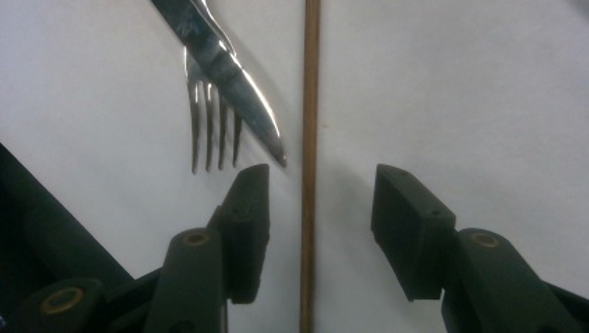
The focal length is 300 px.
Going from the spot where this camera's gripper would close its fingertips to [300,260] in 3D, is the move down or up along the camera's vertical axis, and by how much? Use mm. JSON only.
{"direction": "down", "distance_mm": 34}

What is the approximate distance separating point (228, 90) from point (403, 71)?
0.07 meters

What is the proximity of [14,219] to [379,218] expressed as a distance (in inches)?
6.54

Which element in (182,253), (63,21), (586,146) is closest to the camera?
(182,253)

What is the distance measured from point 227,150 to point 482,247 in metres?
0.10

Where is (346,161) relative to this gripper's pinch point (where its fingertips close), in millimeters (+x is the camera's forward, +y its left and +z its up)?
(16, -13, 9)

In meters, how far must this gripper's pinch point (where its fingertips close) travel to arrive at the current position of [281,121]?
0.04

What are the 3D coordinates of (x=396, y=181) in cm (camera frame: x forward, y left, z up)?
(8.8, -3.0, -0.4)

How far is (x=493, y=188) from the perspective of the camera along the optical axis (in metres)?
0.12

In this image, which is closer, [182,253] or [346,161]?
[182,253]

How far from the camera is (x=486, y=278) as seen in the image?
55 millimetres

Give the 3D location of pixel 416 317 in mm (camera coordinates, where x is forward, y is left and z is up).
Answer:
(127, -52, -64)

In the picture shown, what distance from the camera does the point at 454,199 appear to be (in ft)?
0.41

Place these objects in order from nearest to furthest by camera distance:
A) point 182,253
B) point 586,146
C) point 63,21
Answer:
point 182,253, point 586,146, point 63,21

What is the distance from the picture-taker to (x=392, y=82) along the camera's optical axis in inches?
4.96

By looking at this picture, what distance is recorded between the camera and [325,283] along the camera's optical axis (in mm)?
131

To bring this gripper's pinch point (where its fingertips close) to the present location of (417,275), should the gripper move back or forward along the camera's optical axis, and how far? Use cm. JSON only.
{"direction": "back", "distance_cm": 3.9}

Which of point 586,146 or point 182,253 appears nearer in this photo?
point 182,253

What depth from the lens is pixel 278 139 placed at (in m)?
0.13

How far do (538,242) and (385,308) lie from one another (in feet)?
0.22

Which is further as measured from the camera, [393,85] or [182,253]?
[393,85]

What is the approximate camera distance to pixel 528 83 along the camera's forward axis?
12.0 centimetres

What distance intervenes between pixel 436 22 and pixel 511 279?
10.7 cm

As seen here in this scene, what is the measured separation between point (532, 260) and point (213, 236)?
12.9cm

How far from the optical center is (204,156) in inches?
5.30

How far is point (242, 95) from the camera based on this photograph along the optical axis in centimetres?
12.9

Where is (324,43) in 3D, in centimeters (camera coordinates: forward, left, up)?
(12.8, -1.3, 5.2)
